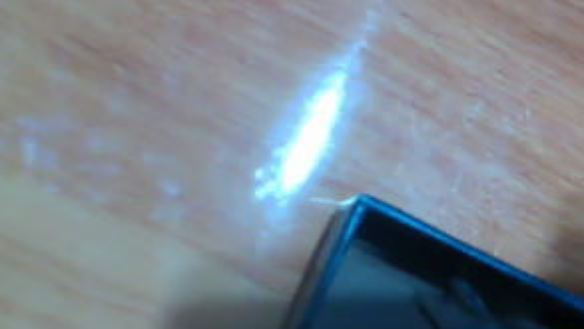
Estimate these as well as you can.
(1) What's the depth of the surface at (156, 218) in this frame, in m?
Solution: 0.272 m
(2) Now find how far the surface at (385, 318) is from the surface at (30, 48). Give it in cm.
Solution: 13.2 cm
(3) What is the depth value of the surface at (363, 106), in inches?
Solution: 10.8 in
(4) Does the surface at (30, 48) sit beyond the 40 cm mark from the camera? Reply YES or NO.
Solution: NO
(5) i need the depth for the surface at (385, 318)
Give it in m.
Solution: 0.269 m
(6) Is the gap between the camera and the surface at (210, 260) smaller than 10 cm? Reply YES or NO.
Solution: NO
